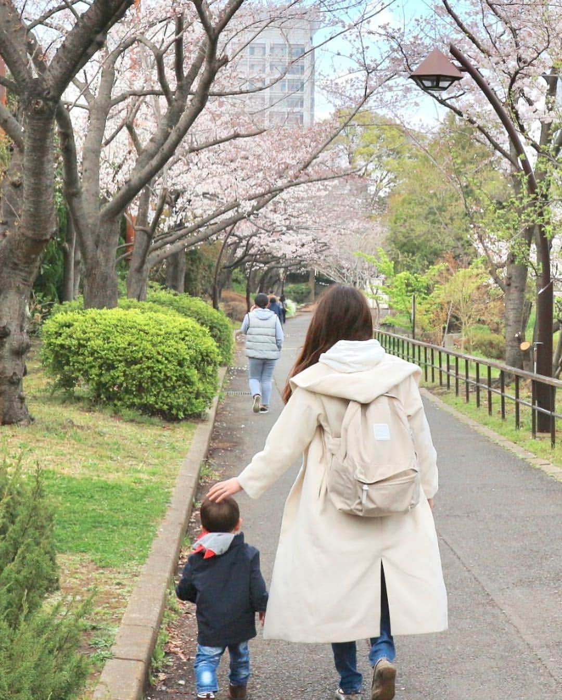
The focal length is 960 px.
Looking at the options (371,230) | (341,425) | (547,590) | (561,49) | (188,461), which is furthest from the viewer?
(371,230)

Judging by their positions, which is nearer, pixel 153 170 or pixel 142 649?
pixel 142 649

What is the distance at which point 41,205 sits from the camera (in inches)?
345

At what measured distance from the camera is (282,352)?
99.9 ft

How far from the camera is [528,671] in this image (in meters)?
4.39

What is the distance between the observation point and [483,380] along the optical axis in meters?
20.6

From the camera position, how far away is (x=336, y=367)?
3.67 meters

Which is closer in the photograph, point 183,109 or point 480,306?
point 183,109

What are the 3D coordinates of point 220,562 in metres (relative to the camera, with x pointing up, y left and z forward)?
(-0.87, 0.25, 3.90)

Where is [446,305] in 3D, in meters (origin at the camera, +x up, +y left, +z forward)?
(1.39, -5.21, 30.27)

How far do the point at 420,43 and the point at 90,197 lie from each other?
6.96m

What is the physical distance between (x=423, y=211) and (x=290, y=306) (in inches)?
926

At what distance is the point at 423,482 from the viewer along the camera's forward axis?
12.5 ft

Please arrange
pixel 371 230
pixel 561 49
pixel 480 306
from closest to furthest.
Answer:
pixel 561 49 < pixel 480 306 < pixel 371 230

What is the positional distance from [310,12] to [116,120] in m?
9.29

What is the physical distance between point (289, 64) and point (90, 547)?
37.6 feet

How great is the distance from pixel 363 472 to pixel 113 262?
1126cm

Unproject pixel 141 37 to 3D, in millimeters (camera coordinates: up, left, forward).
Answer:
(4378, 1949, 13438)

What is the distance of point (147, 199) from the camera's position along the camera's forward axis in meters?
19.0

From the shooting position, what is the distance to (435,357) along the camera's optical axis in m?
26.0

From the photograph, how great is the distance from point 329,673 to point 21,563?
1510 millimetres

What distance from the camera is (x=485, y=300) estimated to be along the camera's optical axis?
110ft

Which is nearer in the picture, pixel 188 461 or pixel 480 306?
pixel 188 461
